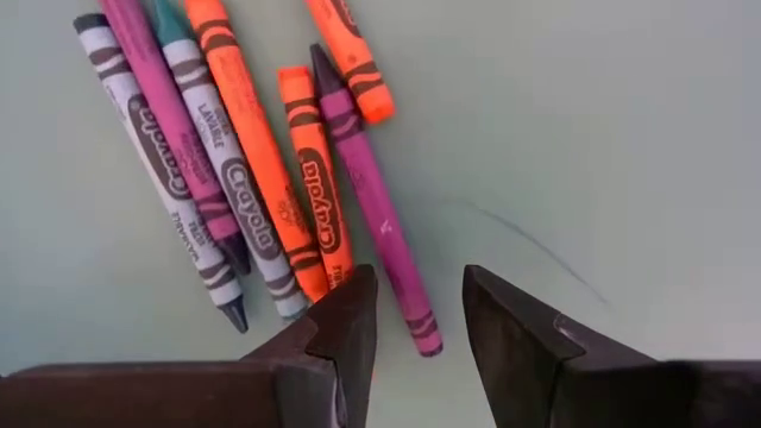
sideways alignment to the orange paper-wrapped crayon near (294,77) = Left 3.1 cm.
jaw tip to the purple crayon near (341,114) distance = 5.1 cm.
Image up/down needed from the tool axis for the orange paper-wrapped crayon near (294,77) = Up.
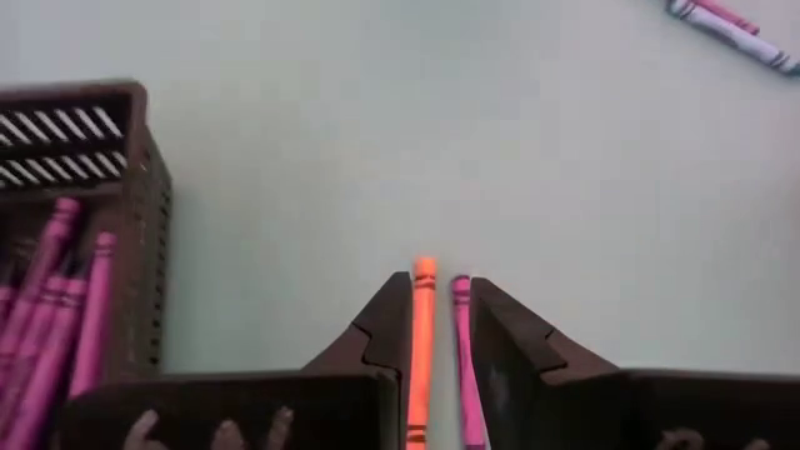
sideways alignment to the pink crayon near (56,231) = Left 16.1 cm.
jaw tip to the orange crayon near (426,263) distance = 7.2 cm.
Image up/down needed from the tool axis for the purple crayon near (95,316) = Down.
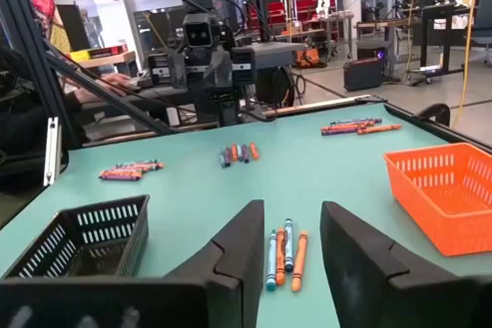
sideways alignment to the black bin near (91,242) = Left 22.4 cm.
jaw tip to the orange bin near (477,214) distance = 25.2 cm.
Image up/down needed from the tool axis for the orange paper-wrapped crayon near (297,276) = Down.
